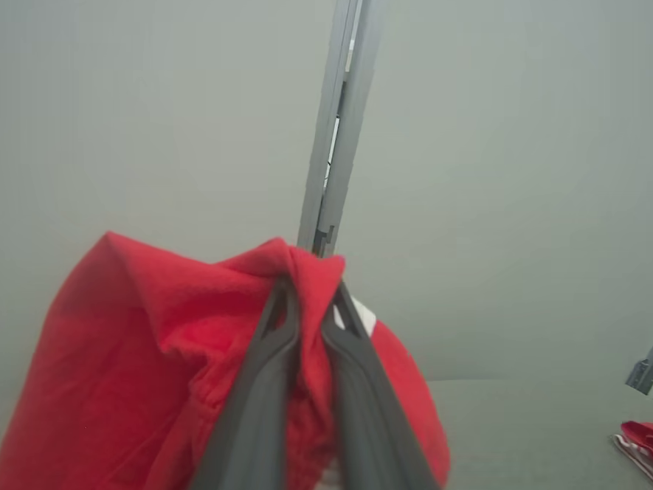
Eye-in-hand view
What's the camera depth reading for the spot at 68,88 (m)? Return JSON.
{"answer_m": 0.481}

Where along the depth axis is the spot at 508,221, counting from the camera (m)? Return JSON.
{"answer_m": 0.757}

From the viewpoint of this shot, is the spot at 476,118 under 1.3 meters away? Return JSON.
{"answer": true}

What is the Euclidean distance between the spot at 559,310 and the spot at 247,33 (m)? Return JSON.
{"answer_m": 0.900}

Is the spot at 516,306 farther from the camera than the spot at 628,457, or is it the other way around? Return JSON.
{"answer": "spot at 516,306"}

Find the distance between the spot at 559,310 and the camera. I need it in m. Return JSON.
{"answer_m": 0.885}

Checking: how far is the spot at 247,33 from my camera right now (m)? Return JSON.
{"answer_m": 0.517}

